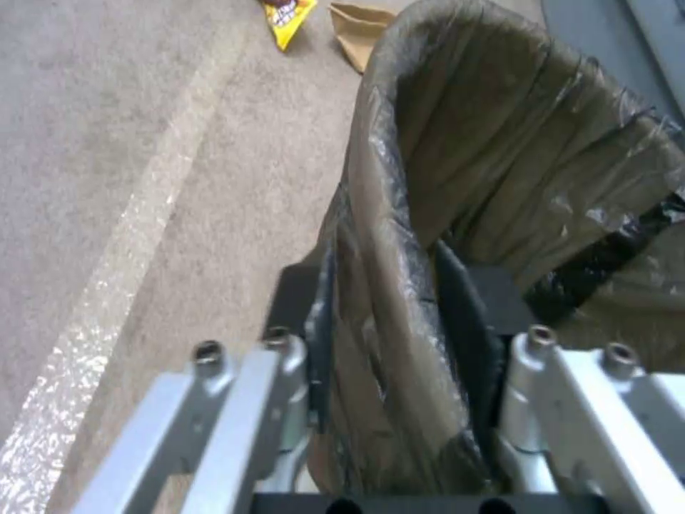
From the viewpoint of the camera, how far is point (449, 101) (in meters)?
0.190

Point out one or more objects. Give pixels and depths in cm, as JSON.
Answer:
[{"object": "trash can", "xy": [499, 143], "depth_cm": 24.0}]

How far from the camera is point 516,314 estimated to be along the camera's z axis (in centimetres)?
8.7

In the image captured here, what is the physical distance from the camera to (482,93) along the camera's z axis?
0.209 metres

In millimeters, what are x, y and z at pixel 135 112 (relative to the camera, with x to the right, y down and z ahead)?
(-225, -121, 378)

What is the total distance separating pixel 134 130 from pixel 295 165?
0.176 m

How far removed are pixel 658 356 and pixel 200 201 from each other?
0.390 metres

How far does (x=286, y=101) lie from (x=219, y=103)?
9.0 cm

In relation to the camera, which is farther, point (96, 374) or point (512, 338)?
point (96, 374)

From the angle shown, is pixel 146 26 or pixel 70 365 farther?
pixel 146 26

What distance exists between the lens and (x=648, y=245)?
0.746 feet

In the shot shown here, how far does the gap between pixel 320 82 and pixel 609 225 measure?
1.306 ft

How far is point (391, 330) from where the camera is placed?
3.70 inches

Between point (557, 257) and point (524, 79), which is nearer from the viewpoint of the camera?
point (524, 79)

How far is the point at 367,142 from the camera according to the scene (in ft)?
0.341

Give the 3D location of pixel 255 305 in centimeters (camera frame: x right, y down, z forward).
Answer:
(-8.4, 3.3, 34.1)

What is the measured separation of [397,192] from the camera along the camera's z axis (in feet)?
0.319

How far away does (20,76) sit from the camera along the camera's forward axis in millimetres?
344
